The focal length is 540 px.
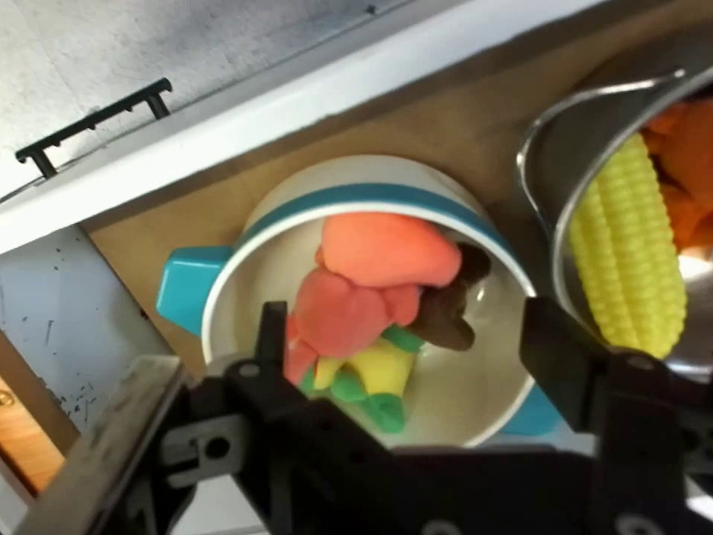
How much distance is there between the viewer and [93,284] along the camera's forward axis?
0.831 feet

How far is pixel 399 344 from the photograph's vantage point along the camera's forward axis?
0.25 m

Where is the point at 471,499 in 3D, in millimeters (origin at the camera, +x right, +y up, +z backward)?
(17, -35, -84)

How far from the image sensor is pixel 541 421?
0.717 feet

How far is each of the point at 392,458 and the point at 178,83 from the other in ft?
2.50

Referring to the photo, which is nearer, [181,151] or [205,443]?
[205,443]

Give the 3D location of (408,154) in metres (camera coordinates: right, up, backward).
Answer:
(0.021, 0.047, -0.227)

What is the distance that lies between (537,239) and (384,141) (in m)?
0.08

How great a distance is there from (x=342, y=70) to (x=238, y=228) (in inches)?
4.56

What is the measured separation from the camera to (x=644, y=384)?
11.5 cm

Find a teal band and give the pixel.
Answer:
(373, 195)

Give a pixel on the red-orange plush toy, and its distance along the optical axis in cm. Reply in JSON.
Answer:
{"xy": [344, 316], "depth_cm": 20.1}

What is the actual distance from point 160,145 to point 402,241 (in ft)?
0.28

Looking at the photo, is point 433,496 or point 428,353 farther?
point 428,353

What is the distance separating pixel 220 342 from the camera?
0.711 ft

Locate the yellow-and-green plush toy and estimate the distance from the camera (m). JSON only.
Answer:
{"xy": [381, 368], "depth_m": 0.244}

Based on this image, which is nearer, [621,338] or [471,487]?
[471,487]

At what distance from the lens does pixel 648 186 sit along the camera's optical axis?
0.20 metres

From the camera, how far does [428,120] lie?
0.22 metres

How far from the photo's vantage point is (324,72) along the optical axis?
155 mm
